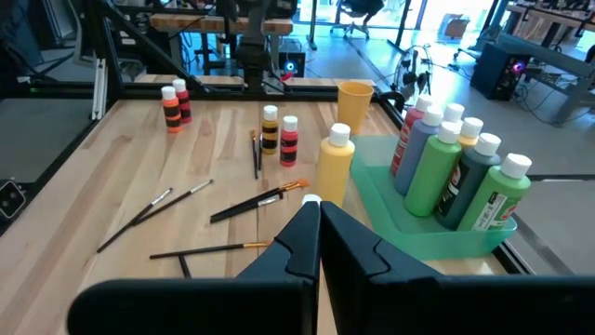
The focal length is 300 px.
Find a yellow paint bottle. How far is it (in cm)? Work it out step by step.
Pixel: (270, 124)
Opposite edges: (269, 105), (269, 154)
Apparent span = 154 - 105 = 49 px
True span ≈ 10.0 cm
Depth = focal length · true span / apparent span = 300 · 10.0 / 49 = 61.2 cm
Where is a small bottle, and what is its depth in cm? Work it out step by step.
Pixel: (507, 182)
Opposite edges: (481, 230), (521, 155)
Apparent span = √((521 - 481)² + (230 - 155)²) = 85 px
True span ≈ 11.3 cm
Depth = focal length · true span / apparent span = 300 · 11.3 / 85 = 39.9 cm
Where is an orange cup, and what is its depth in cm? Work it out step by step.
Pixel: (356, 92)
Opposite edges: (339, 103), (366, 111)
Apparent span = √((366 - 339)² + (111 - 103)²) = 28 px
True span ≈ 6.5 cm
Depth = focal length · true span / apparent span = 300 · 6.5 / 28 = 69.6 cm
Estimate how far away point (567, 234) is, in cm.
163.8
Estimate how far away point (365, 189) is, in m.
0.51
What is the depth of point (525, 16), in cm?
303.5
